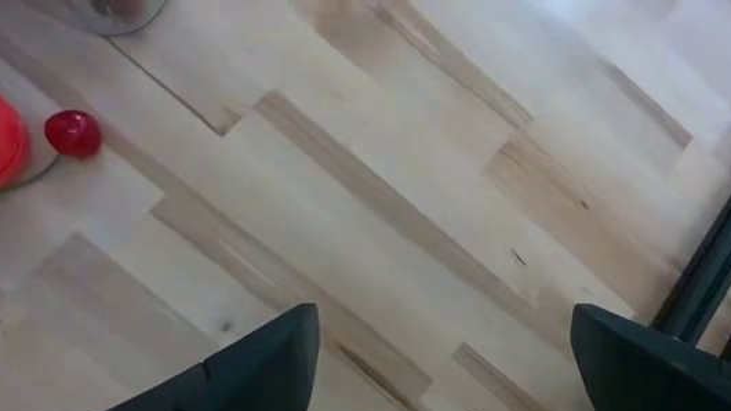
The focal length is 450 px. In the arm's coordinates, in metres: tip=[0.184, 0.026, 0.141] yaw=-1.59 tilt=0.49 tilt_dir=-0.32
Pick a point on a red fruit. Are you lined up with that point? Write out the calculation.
Red fruit: pixel (73, 133)
Where the gripper would land: (392, 307)
Error right in the picture ≈ -0.166 m
Error up in the picture ≈ 0.088 m
Picture right, in the arm's axes = (cos(yaw), sin(yaw)) = (cos(-1.59), sin(-1.59)) = (-0.019, -1.000)
Picture up, in the arm's axes = (-sin(yaw), cos(yaw)) = (1.000, -0.019)
Move = error right * picture right + error up * picture up = -0.166 * (-0.019, -1.000) + 0.088 * (1.000, -0.019) = (0.091, 0.164) m
Target = tip + move = (0.184, 0.026) + (0.091, 0.164) = (0.275, 0.190) m
Distance to move = sqrt(0.091^2 + 0.164^2) = 0.188 m
Lined up (within 0.02 m)? 0.188 >= 0.02, so no
